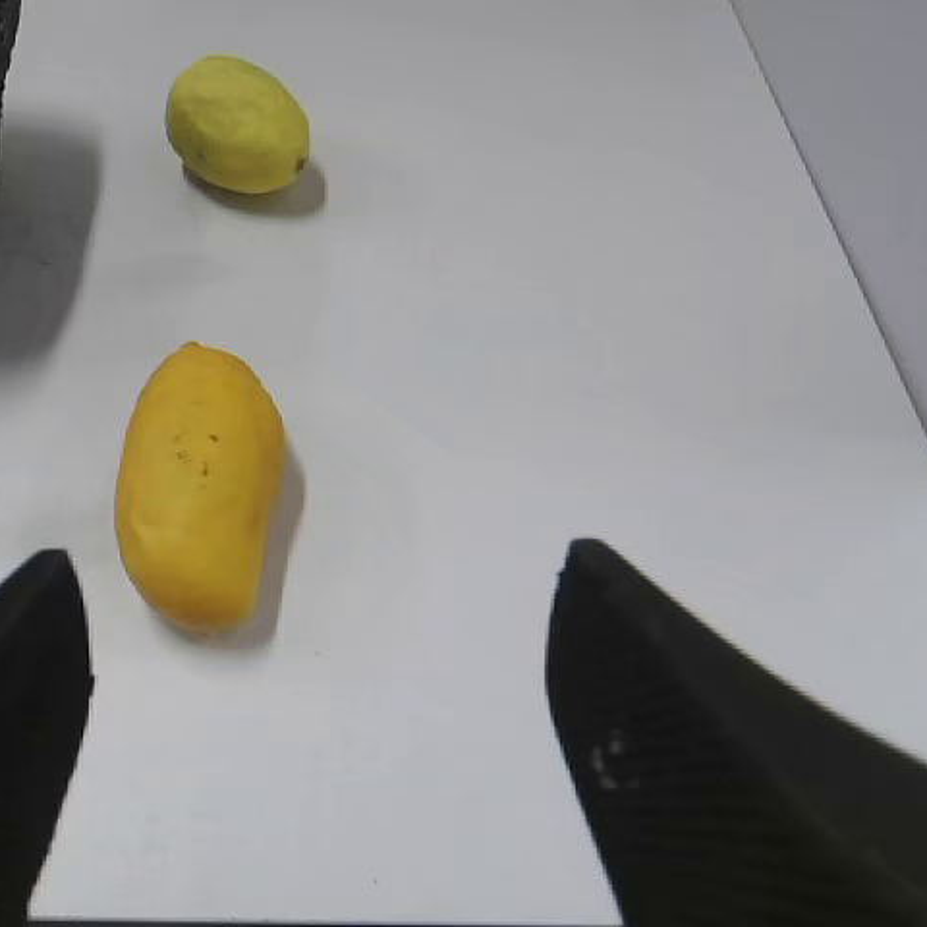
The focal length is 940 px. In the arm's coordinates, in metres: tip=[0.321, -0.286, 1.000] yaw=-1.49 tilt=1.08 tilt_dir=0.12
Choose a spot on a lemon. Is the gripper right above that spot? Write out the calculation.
Lemon: pixel (236, 124)
Going straight down, the gripper lands: below the picture
Error right in the picture ≈ -0.046 m
Error up in the picture ≈ 0.349 m
Picture right, in the arm's axes = (cos(yaw), sin(yaw)) = (cos(-1.49), sin(-1.49)) = (0.081, -0.997)
Picture up, in the arm's axes = (-sin(yaw), cos(yaw)) = (0.997, 0.081)
Move = error right × picture right + error up × picture up = -0.046 × (0.081, -0.997) + 0.349 × (0.997, 0.081) = (0.344, 0.074) m
New position = tip + move = (0.321, -0.286) + (0.344, 0.074) = (0.665, -0.212) m
Distance to move = √(0.344² + 0.074²) = 0.352 m
Lined up (within 0.02 m)? 0.352 ≥ 0.02, so no
